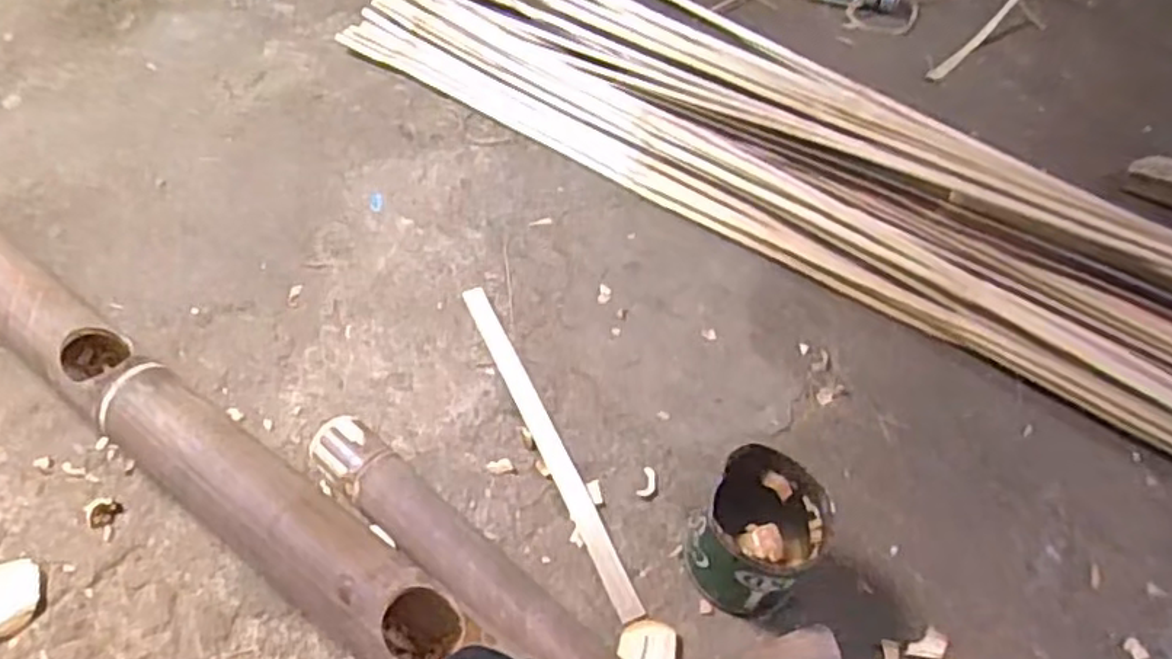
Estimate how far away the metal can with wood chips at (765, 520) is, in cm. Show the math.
Edge pixels: (796, 461), (718, 610)
Physical size ≈ 14.2 cm
Size in pixels = √((796 - 718)² + (610 - 461)²) = 168 px
Focal length ≈ 820 px
Depth = focal length × physical size / size in pixels = 820 × 14.2 / 168 = 69.3 cm
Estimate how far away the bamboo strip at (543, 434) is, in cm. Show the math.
Edge pixels: (473, 288), (634, 621)
Physical size ≈ 36.7 cm
Size in pixels = √((634 - 473)² + (621 - 288)²) = 370 px
Depth = focal length × physical size / size in pixels = 820 × 36.7 / 370 = 81.3 cm
